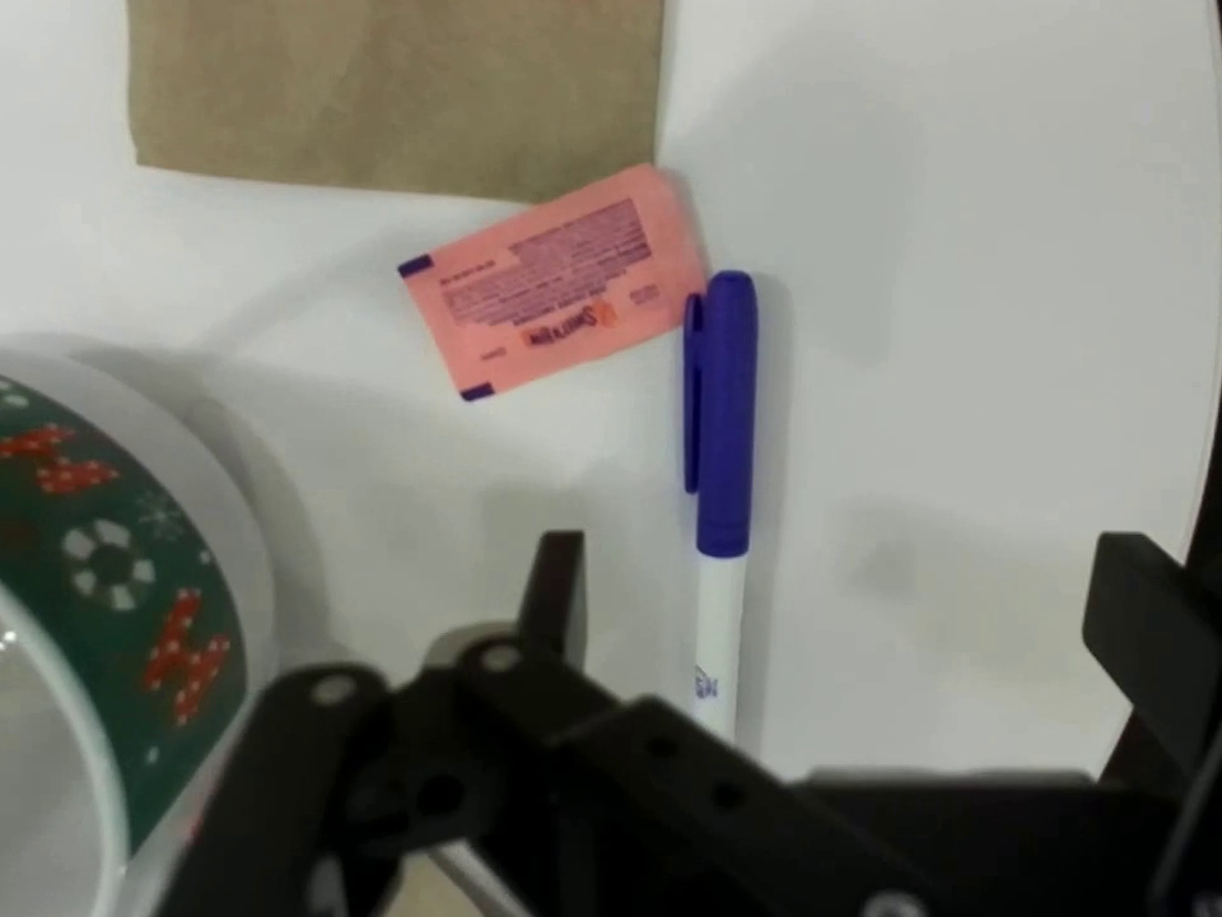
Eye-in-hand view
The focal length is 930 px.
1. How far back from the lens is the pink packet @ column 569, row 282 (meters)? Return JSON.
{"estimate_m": 0.20}
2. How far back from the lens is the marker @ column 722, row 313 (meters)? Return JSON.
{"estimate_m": 0.20}
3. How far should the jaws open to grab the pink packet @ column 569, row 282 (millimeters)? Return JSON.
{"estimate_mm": 34}
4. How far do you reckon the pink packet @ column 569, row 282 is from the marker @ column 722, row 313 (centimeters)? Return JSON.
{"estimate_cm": 3}
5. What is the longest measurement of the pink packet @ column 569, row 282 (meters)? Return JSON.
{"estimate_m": 0.06}
